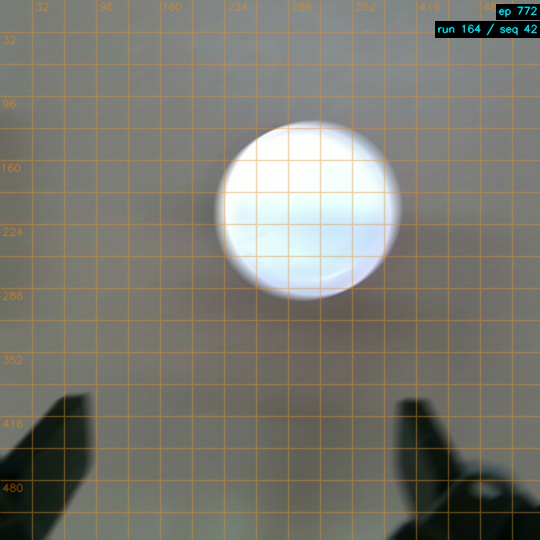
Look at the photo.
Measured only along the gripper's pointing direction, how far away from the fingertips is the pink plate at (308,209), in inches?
16.0
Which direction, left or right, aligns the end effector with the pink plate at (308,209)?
right
